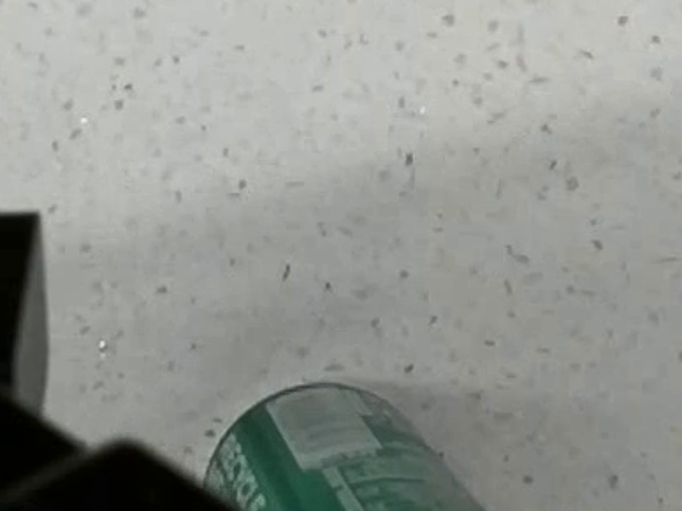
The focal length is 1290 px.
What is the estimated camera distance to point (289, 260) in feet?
1.010

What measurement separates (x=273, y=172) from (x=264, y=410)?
2.20 inches

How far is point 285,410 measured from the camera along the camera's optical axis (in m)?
0.304

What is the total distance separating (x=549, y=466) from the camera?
0.337 metres

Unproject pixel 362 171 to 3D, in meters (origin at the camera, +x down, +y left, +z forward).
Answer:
(-0.020, -0.005, 0.307)

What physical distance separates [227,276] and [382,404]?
0.155 feet

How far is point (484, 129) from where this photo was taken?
0.313m

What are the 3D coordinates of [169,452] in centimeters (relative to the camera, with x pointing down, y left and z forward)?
(4.7, 4.1, 31.1)

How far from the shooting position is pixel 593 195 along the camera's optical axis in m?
0.323

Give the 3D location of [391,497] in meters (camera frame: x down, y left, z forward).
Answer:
(0.046, -0.009, 0.257)

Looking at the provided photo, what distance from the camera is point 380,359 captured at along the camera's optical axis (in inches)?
12.58

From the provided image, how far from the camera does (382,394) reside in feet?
1.057

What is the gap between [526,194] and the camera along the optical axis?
1.047 feet

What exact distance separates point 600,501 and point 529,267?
6.4 centimetres

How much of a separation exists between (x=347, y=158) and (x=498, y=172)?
37 millimetres

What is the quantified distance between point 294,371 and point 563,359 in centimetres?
6.7

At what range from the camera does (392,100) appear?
1.001 ft
